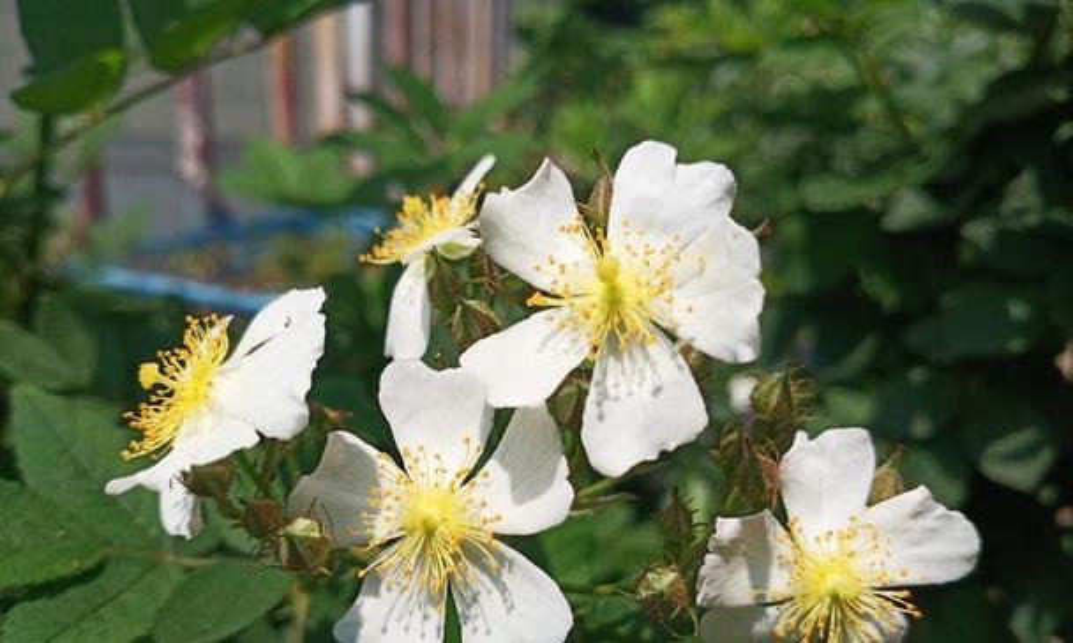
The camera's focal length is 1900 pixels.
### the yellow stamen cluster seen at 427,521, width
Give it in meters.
0.013 meters

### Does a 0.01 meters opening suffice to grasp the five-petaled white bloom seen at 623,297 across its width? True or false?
false

